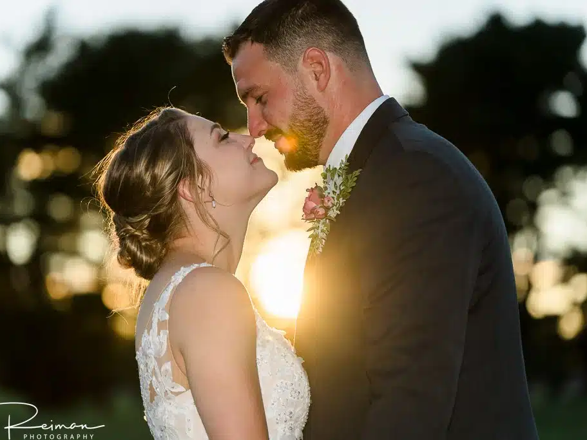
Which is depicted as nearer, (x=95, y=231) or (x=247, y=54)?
(x=247, y=54)

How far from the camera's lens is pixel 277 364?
383 centimetres

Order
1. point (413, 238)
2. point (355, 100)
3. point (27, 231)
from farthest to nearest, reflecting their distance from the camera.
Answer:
point (27, 231)
point (355, 100)
point (413, 238)

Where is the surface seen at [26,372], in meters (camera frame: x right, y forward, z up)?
(-10.63, 30.42, -6.09)

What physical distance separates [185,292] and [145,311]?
1.42 ft

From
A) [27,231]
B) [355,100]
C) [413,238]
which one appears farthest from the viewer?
[27,231]

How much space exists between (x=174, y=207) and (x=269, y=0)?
3.88 ft

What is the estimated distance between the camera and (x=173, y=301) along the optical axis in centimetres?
346

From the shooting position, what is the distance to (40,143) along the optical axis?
1187 inches

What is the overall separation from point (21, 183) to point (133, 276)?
2776 cm

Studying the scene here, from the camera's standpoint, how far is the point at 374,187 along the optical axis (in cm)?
308

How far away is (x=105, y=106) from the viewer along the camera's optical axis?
30640 mm

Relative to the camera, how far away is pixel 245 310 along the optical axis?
3.30 m

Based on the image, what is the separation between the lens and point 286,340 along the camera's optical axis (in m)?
4.00

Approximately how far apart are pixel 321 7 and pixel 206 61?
2929 centimetres

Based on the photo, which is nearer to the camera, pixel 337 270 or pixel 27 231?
pixel 337 270

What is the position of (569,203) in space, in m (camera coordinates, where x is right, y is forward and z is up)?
(12.58, 34.48, 0.76)

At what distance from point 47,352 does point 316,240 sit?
29.1m

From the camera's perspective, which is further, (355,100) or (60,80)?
(60,80)

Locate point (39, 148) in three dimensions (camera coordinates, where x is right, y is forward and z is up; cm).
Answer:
(-1007, 3028, 284)

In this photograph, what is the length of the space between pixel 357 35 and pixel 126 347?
2753 centimetres

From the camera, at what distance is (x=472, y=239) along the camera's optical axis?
2829 millimetres

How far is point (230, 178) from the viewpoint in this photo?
394 cm
